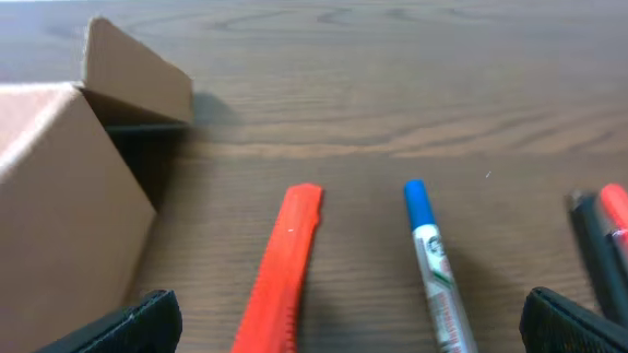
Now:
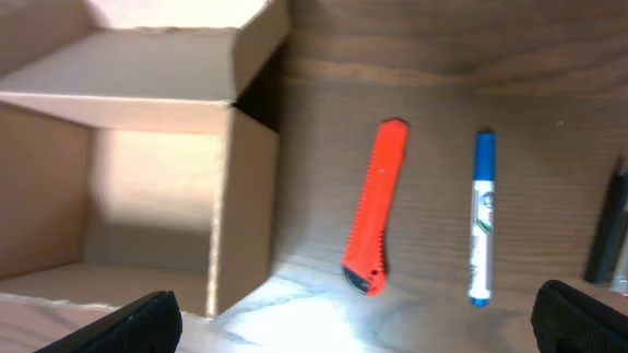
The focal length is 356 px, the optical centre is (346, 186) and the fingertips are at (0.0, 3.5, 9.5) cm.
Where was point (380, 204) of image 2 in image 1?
[289, 269]
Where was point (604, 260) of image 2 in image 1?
[623, 309]
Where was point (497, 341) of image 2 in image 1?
out of view
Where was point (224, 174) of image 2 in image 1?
[23, 150]
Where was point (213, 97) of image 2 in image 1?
[51, 82]
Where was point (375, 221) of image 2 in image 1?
[281, 293]
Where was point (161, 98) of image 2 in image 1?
out of view
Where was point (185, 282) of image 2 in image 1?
out of view
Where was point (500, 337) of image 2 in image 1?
out of view
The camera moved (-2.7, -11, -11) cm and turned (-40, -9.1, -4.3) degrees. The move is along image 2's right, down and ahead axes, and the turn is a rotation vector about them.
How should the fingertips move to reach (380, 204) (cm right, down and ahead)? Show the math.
Match in image 1: (289, 269)
Lens distortion: small
With the camera's turn undone = (289, 269) rotated by (40, 9.1, 4.3) degrees = (350, 3)
Parallax in y = 3 − 204 = -201 px
Pixels from centre = 3 − 186 = -183 px
Depth = (focal length × move down − pixels from centre × move ahead) ÷ parallax = (356 × (-11) − (-183) × (-11)) ÷ (-201) = (-3916 − 2013) ÷ (-201) = -5929 ÷ (-201) = 29.5 cm
Right of the camera = (x − centre x) × depth ÷ focal length = (380 − 346) × 29.5 ÷ 356 = 2.8 cm
Down from the camera = (y − centre y) × depth ÷ focal length = (204 − 186) × 29.5 ÷ 356 = 1.5 cm
Offset = (right, down, depth) − fingertips = (2.8, 1.5, 29.5) − (0.0, 3.5, 9.5) = (2.8, -2.0, 20.0) cm
If I closed now, would that point be between the fingertips? no
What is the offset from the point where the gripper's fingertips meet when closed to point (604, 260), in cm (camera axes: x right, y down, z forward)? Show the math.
Match in image 1: (623, 309)
Lens distortion: small
With the camera's turn undone = (623, 309) rotated by (40, 9.1, 4.3) degrees = (721, 75)
Parallax in y = 75 − 260 = -185 px
Pixels from centre = 75 − 186 = -111 px
Depth = (focal length × move down − pixels from centre × move ahead) ÷ parallax = (356 × (-11) − (-111) × (-11)) ÷ (-185) = (-3916 − 1221) ÷ (-185) = -5137 ÷ (-185) = 27.8 cm
Right of the camera ≈ 20.5 cm
Down from the camera ≈ 5.9 cm
Offset = (right, down, depth) − fingertips = (20.5, 5.9, 27.8) − (0.0, 3.5, 9.5) = (20.5, 2.4, 18.3) cm
If I closed now, would that point be between the fingertips? no
